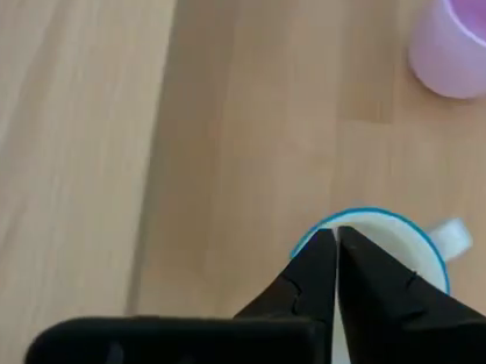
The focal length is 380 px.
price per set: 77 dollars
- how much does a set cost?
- a set costs 77 dollars.
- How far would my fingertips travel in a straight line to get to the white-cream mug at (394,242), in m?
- 0.102 metres
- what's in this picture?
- it's a view looking down at a light wooden surface with a blue-rimmed white mug, part of a pink cup in the top corner, and black gripper fingers in front.
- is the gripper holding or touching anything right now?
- its fingers are over the white mug, but it's not clear from here whether they're touching it.
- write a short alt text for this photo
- a black gripper over a white mug with a blue rim on a wooden surface, with a pink cup nearby.
